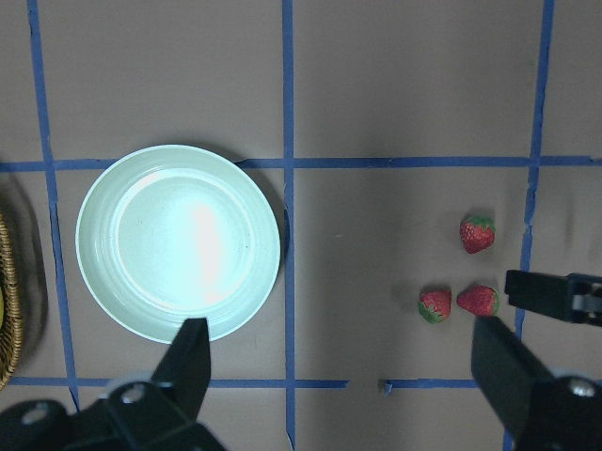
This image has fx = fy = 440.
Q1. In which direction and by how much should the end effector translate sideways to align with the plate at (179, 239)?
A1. Left: 146 mm

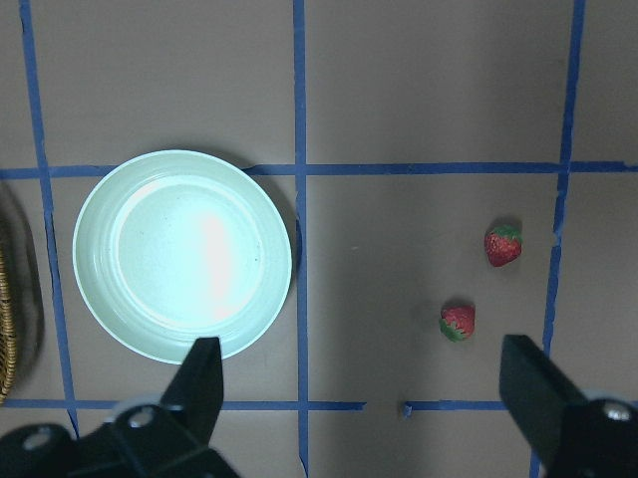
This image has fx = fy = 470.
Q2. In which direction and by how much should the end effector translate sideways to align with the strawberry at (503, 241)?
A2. Right: 136 mm

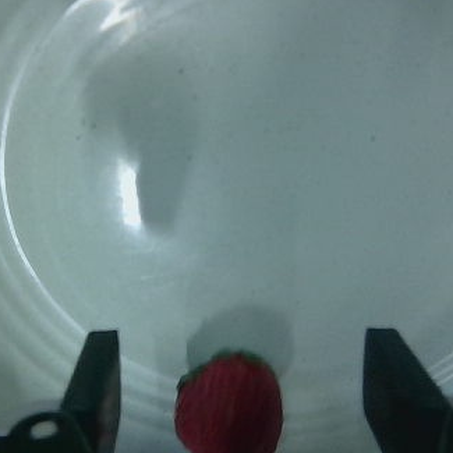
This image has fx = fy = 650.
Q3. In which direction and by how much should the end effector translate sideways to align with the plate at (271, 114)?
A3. Right: 6 mm

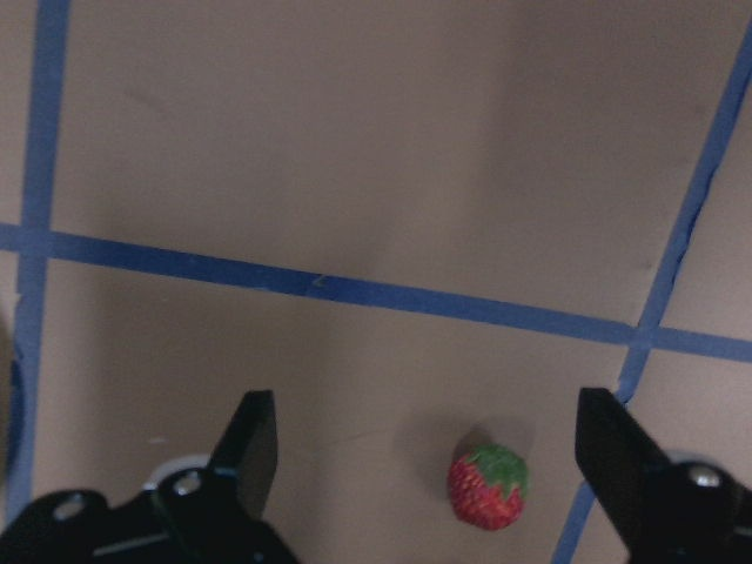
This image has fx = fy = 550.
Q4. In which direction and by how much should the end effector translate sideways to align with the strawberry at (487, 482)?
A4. Right: 26 mm

